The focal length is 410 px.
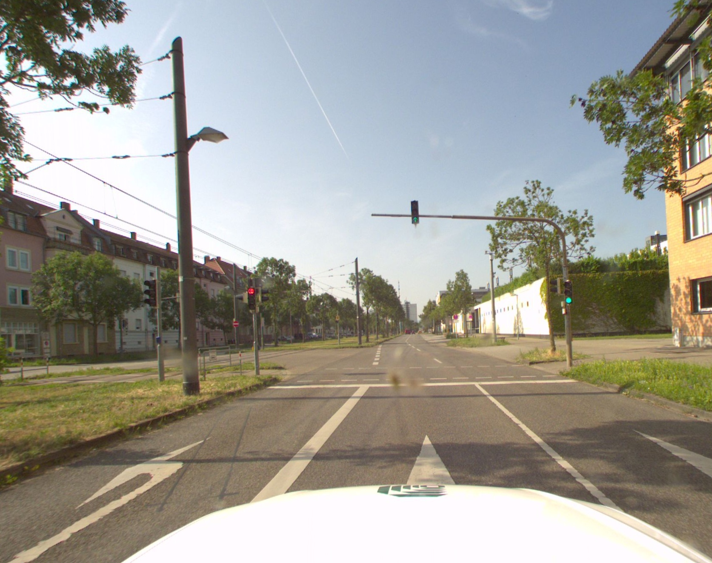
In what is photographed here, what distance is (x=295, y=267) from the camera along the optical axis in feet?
172

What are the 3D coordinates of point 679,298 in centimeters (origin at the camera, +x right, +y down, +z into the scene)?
(1533, 74, 1779)

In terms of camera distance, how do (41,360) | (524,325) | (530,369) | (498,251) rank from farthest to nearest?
(524,325)
(41,360)
(498,251)
(530,369)

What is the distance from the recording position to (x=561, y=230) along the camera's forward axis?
16000 mm

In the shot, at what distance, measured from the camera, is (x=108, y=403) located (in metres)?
9.31

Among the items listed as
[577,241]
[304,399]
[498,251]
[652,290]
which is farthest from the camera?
[652,290]

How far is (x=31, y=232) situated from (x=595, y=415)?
2113 inches

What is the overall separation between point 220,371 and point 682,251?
69.2 feet

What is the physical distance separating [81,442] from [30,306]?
47792mm

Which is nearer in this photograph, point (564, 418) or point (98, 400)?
point (564, 418)

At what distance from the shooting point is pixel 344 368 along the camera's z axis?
1756cm

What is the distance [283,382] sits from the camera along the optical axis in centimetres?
1297

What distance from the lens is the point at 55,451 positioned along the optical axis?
5.36 m

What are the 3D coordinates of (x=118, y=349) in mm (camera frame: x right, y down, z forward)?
(-29357, 8687, 55441)

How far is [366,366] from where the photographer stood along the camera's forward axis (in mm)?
18147

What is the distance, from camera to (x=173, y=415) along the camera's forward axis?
7701 millimetres

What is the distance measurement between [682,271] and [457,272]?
3133cm

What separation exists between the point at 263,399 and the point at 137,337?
186 feet

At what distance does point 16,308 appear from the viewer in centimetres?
4306

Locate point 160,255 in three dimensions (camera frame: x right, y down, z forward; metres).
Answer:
(-29.04, -3.51, 67.85)

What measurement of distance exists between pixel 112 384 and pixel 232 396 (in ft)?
19.6

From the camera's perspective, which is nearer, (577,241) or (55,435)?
(55,435)

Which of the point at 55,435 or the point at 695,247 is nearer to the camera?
the point at 55,435
